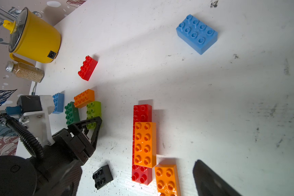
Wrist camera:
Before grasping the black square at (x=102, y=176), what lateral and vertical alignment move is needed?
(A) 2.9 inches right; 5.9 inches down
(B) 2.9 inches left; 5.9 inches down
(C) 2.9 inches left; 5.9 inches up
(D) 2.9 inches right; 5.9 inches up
B
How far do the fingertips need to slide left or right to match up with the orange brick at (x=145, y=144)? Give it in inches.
0.5 inches right
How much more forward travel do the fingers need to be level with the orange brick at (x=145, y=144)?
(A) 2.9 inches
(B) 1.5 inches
A
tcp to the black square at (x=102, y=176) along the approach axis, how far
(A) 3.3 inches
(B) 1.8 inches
A
